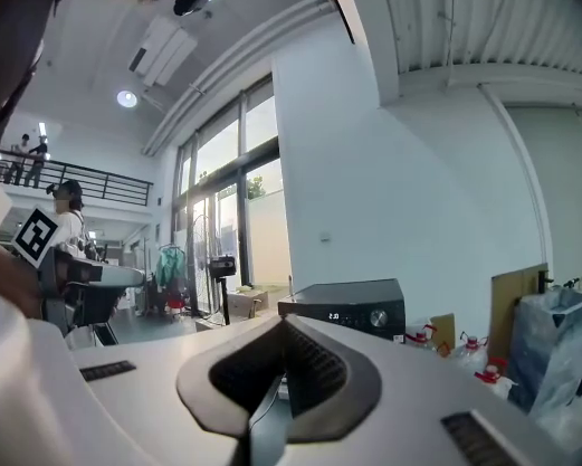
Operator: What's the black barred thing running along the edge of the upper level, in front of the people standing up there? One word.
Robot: railing
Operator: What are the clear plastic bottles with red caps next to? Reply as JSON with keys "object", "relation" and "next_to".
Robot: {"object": "clear plastic bottles with red caps", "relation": "next to", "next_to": "dark appliance with a digital display"}
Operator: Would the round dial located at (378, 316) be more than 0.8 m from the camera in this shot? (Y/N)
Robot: N
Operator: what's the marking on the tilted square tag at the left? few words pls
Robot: black and white fiducial-style pattern
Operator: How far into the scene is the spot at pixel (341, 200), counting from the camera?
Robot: The camera is 1.49 m from the spot at pixel (341, 200).
